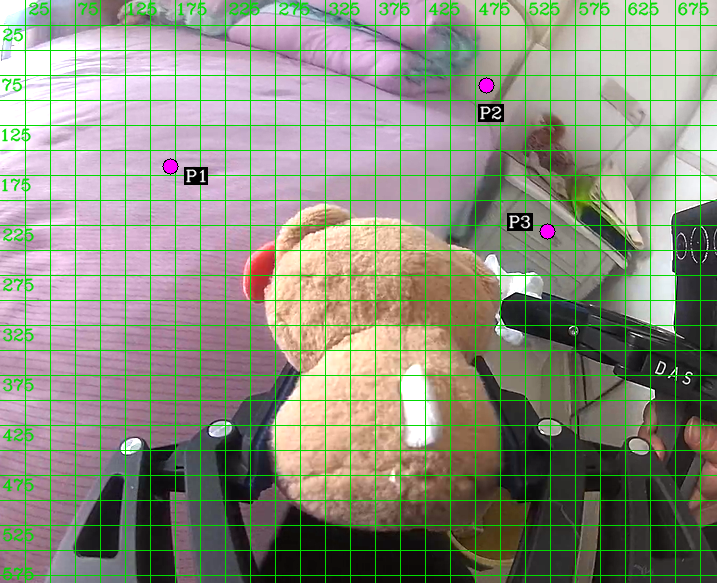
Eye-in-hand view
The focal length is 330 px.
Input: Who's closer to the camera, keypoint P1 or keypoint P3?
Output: keypoint P1
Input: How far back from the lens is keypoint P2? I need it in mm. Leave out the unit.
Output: 895
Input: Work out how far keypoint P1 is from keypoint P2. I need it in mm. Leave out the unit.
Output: 1079
